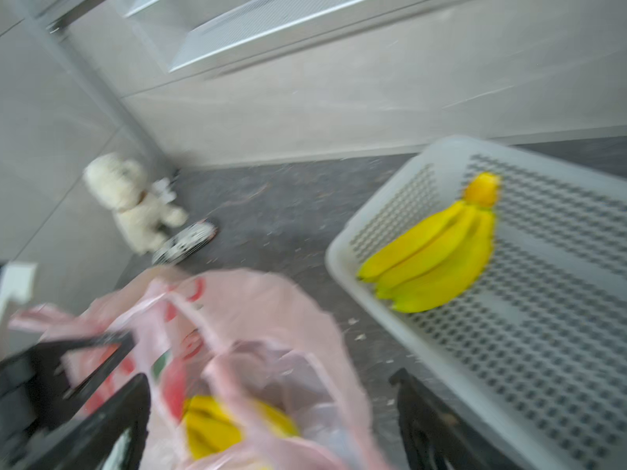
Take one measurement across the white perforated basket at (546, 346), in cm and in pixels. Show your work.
Real size ~ 30.1 cm
Edges: (496, 144), (496, 431)
Size in pixels = 431 - 144 = 287 px
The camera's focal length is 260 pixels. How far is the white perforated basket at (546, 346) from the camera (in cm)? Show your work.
Depth = focal length * real size / size in pixels = 260 * 30.1 / 287 = 27.3 cm
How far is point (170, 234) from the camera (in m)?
0.670
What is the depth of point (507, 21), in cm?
35.4
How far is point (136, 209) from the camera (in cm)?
59.0
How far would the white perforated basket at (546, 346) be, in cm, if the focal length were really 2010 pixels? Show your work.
Depth = focal length * real size / size in pixels = 2010 * 30.1 / 287 = 210.8 cm
